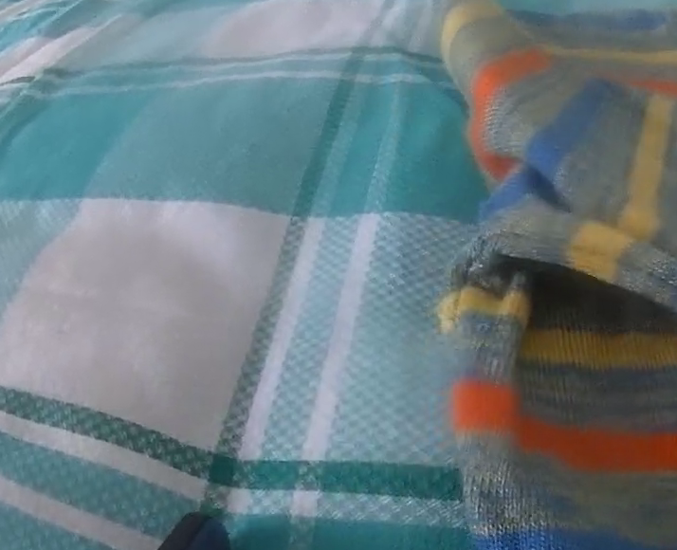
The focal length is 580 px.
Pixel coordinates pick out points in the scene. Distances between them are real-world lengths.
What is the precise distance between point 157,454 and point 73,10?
1.296ft

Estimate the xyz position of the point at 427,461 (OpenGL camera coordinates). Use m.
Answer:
(0.016, -0.035, -0.106)

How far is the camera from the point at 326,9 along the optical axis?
0.282 m

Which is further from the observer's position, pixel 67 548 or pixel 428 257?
pixel 428 257

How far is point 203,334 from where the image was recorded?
0.138 meters

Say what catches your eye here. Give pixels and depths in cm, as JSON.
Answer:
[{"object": "teal checked bedspread", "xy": [96, 202], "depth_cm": 18.2}]

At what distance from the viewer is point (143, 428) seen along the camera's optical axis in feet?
0.391

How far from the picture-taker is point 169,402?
0.406ft

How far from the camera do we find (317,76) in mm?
221

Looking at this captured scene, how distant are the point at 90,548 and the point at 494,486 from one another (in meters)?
0.079

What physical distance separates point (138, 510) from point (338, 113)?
0.144 m

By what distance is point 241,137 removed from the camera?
197mm

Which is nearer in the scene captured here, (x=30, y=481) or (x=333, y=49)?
(x=30, y=481)

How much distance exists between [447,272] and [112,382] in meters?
0.084

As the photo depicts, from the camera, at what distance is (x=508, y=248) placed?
0.121m

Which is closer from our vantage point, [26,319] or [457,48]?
[26,319]

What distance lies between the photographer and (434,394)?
11.7cm

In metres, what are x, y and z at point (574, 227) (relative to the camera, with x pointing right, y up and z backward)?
(0.051, 0.011, -0.121)
